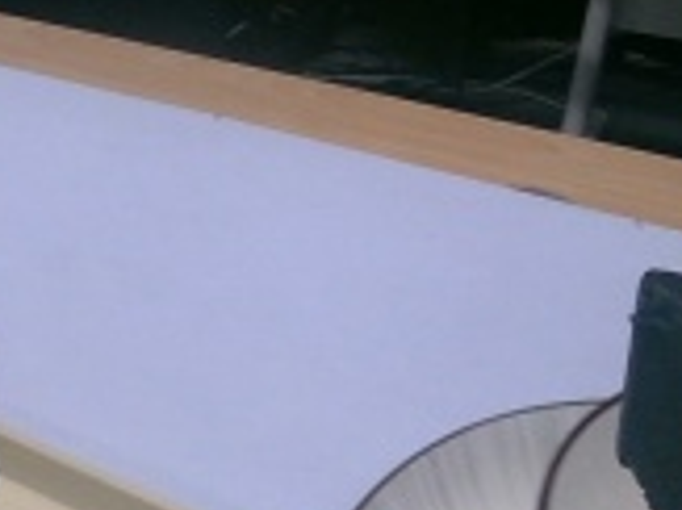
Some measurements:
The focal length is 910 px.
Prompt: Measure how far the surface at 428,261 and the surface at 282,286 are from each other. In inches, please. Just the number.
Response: 2.3

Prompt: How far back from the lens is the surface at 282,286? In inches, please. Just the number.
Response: 13.4

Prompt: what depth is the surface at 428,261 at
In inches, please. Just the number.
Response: 14.1

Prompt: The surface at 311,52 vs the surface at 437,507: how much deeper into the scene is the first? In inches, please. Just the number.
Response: 73.2

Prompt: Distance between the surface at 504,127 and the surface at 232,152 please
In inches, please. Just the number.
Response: 6.0

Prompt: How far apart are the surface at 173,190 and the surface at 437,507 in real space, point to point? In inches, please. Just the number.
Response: 8.3

